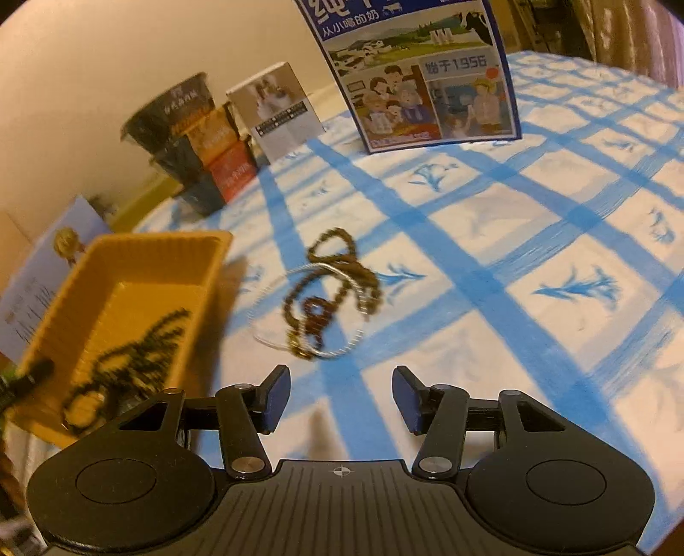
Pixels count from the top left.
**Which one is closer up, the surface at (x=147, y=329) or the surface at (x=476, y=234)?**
Going with the surface at (x=476, y=234).

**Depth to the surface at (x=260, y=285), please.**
Approximately 33.1 centimeters.

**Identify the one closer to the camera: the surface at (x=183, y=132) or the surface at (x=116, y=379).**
The closer one is the surface at (x=116, y=379).

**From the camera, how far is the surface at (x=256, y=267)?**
Its depth is about 35.7 centimeters.

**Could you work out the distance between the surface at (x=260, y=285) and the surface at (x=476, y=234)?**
That's roughly 21.8 centimeters.

